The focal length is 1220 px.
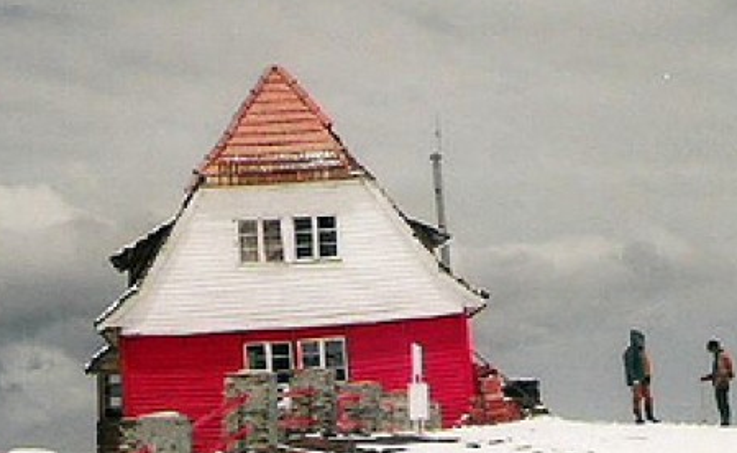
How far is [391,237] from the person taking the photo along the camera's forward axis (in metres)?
30.7

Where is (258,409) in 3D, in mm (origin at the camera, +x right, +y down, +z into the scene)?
(-1800, 2995, 20008)

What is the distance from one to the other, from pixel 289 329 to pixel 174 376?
309cm

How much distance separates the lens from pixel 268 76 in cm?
3267

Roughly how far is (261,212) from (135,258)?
258 inches

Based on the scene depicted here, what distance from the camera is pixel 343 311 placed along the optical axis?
98.3 feet

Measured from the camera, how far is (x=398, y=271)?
99.9 ft

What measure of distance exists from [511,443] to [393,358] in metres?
8.68

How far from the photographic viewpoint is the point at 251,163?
103ft

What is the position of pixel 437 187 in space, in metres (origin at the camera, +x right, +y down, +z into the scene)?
(2.49, -1.39, 43.90)

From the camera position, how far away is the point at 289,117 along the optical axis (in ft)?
105

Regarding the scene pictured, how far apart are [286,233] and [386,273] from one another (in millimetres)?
2704

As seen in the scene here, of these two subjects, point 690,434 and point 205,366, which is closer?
point 690,434

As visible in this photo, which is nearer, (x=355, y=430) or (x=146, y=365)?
(x=355, y=430)

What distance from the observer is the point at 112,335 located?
31316 mm

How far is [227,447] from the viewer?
19512mm

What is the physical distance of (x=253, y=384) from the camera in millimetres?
20192

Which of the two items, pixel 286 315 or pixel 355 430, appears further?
pixel 286 315

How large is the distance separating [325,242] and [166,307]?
4.24 metres

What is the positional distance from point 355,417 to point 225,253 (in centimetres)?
775

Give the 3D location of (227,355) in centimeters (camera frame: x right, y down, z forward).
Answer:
(-347, 317, 3009)
